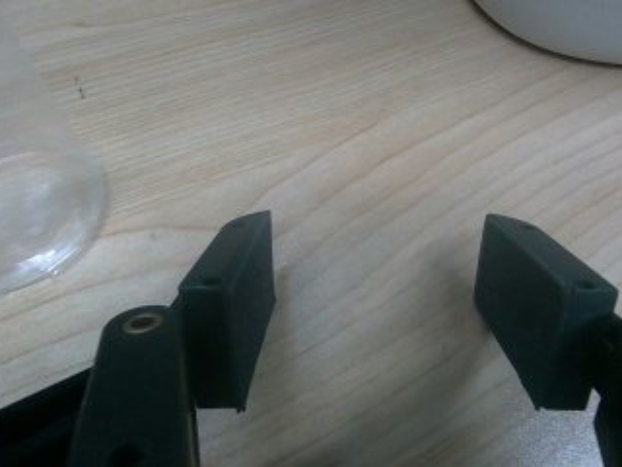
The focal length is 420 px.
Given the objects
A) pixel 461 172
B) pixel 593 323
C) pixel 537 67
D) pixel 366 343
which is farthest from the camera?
pixel 537 67

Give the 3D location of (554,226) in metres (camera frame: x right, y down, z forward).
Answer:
(0.070, -0.002, 0.116)

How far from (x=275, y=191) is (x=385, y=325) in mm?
50

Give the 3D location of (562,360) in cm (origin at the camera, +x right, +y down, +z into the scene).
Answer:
(4.2, 2.1, 6.7)

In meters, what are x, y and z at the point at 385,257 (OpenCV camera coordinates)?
(0.020, 0.007, 0.113)

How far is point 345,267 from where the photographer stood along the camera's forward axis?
0.112m

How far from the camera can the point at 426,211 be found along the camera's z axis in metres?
0.120

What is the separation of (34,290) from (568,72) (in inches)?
7.15

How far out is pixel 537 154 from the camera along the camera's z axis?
5.04 inches

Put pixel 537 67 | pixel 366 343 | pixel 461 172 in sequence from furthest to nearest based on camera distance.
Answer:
pixel 537 67 → pixel 461 172 → pixel 366 343

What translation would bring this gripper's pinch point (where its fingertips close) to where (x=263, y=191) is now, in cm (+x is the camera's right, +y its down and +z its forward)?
(-3.1, -2.0, 1.2)

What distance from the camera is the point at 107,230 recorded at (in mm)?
121

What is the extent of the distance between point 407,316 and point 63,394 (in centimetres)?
7.3

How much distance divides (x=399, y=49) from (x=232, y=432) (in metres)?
0.135

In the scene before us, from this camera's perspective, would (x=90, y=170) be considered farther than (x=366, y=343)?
Yes

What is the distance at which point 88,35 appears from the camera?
6.40 inches

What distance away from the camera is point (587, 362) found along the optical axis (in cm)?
6.7

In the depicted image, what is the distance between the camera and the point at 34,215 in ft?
0.405

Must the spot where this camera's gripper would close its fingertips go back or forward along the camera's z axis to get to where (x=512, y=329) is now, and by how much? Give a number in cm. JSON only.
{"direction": "back", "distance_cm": 3.3}

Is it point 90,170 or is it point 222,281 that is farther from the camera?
point 90,170

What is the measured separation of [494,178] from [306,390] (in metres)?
0.082

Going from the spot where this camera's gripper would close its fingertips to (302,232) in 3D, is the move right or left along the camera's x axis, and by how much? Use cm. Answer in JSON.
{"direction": "left", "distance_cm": 1.9}

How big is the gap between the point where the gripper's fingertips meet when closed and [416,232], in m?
0.015

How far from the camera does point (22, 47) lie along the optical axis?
0.527ft

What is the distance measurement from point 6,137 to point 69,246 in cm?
5.1

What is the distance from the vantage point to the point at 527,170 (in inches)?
4.94
